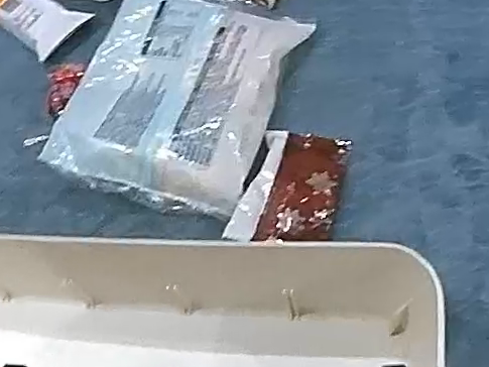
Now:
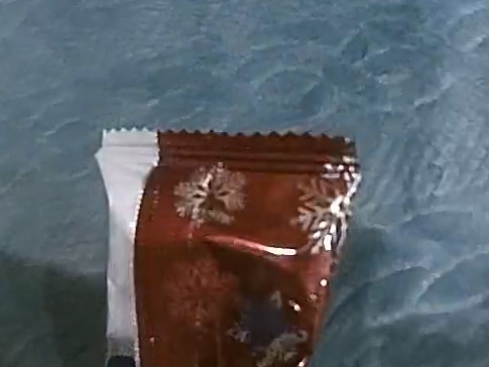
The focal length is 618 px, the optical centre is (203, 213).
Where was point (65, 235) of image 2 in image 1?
[335, 130]
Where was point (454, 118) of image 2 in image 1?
out of view
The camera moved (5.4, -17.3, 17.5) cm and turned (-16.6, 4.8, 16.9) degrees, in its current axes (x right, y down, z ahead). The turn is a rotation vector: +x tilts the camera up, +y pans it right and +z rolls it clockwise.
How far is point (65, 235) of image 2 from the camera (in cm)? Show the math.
Match in image 1: (335, 130)
Lens distortion: small
Without the rotation = (335, 130) rotated by (16.6, -4.8, -16.9) degrees = (232, -92)
Parallax in y = -92 - 235 = -327 px
Pixels from centre = -92 - 213 = -305 px
Depth = (focal length * move down - pixels from centre * move ahead) / parallax = (618 * (-17.3) - (-305) * 17.5) / (-327) = (-10691.4 - (-5337.5)) / (-327) = -5353.9 / (-327) = 16.4 cm
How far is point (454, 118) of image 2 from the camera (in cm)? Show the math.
Match in image 1: out of view, so can't triangulate
Depth ≈ 14.0 cm
